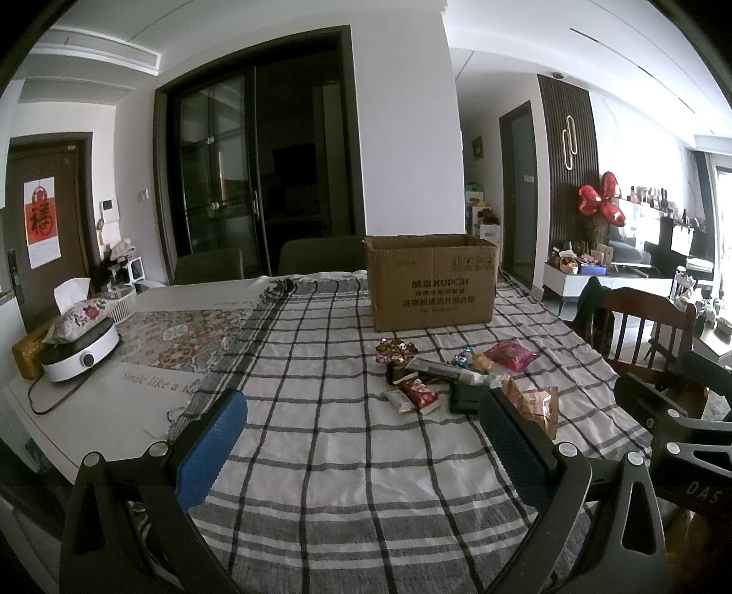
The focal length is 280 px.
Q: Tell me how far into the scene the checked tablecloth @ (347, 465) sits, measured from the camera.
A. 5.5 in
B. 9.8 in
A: B
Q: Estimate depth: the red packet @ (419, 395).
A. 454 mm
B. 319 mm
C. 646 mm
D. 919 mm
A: B
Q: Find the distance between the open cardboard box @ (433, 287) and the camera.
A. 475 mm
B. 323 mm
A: A
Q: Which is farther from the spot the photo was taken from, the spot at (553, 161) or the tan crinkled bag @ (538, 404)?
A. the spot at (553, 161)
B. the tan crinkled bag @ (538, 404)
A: A
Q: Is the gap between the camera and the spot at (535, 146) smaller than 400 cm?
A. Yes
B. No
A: A
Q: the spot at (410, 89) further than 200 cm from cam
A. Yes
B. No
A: B
